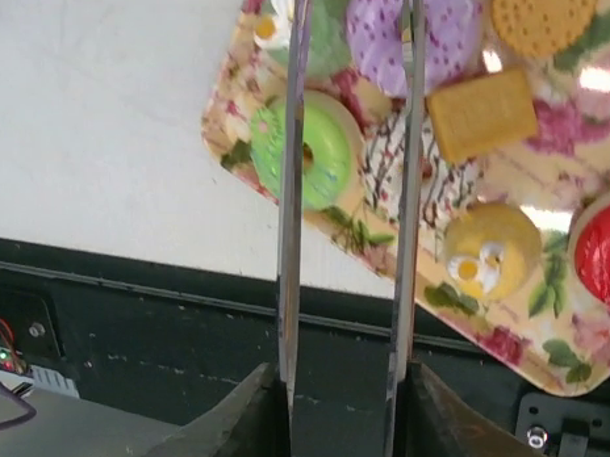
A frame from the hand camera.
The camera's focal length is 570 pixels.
Operator: If I want a cropped picture showing the orange biscuit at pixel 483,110 without the purple donut at pixel 375,47, should I cut from the left or right side?
Robot: left
Operator: If an outpainting tool extended the scene outward past the orange biscuit, away from the purple donut at pixel 375,47, which border would grow, left or right?
Robot: right
